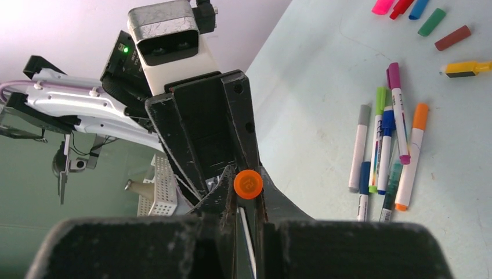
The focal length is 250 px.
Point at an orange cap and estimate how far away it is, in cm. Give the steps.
Pixel: (248, 180)
Edges: (234, 184), (262, 184)
Apparent span = 262 - 234 = 28 px
True span ≈ 1.2 cm
Depth = focal length · true span / apparent span = 250 · 1.2 / 28 = 10.7 cm
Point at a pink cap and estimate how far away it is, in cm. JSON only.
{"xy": [382, 11], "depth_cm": 36.8}
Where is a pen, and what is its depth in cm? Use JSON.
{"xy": [393, 69], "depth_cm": 32.1}
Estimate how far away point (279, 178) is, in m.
0.466
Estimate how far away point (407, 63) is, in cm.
32.0
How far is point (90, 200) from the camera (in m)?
1.042
